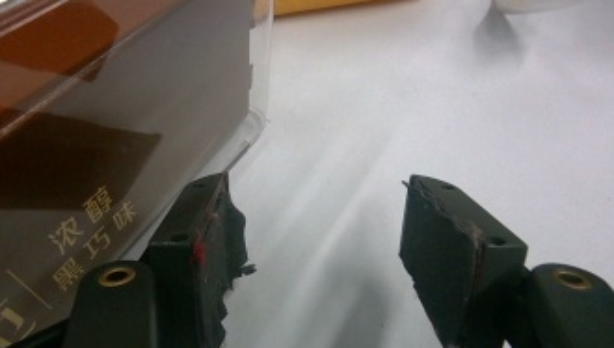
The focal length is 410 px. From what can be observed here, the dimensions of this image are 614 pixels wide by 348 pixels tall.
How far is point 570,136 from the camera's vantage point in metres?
0.166

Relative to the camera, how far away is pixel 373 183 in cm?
14.0

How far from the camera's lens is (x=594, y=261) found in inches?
5.20

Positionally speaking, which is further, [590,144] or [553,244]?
[590,144]

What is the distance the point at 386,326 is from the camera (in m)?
0.110

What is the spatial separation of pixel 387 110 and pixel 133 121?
4.15 inches

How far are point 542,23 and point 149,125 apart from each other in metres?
0.209

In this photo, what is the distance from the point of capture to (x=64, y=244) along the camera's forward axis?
0.250 feet

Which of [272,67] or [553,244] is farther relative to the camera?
[272,67]

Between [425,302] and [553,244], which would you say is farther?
[553,244]

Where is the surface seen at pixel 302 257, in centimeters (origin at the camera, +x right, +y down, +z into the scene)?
(-0.2, 2.5, 11.9)

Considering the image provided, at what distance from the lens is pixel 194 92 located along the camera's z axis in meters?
0.101

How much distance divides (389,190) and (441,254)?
2.37 inches

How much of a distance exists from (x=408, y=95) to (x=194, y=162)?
0.313 ft

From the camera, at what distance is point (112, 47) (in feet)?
0.229

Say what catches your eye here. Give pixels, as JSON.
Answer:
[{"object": "clear tray", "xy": [73, 110]}]

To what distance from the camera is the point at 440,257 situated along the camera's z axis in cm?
8.0

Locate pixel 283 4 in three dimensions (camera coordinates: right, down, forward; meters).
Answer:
(-0.010, -0.073, 0.178)
